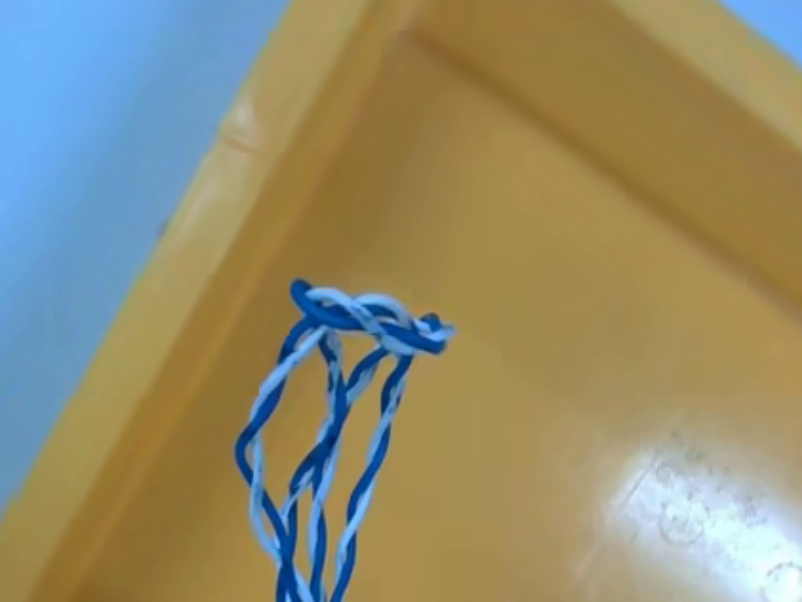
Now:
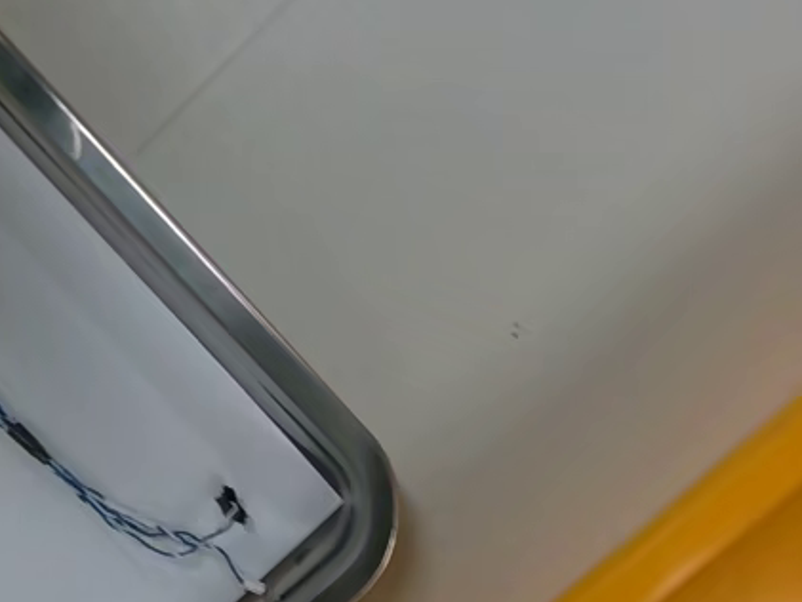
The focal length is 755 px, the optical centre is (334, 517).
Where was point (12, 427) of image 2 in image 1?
out of view
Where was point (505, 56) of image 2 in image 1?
out of view
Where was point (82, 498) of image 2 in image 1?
out of view
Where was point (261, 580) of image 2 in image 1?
out of view
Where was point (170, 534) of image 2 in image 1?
out of view
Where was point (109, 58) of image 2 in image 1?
out of view
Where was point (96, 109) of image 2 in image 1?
out of view
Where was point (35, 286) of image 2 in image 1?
out of view
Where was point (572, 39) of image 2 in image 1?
out of view
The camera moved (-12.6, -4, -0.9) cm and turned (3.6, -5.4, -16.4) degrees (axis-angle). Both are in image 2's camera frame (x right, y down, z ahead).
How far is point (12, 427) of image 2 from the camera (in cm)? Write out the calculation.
Same point in image 1: out of view, so can't triangulate
Estimated depth ≈ 28.4 cm
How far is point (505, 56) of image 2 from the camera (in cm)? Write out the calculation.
Same point in image 1: out of view, so can't triangulate
Estimated depth ≈ 25.7 cm
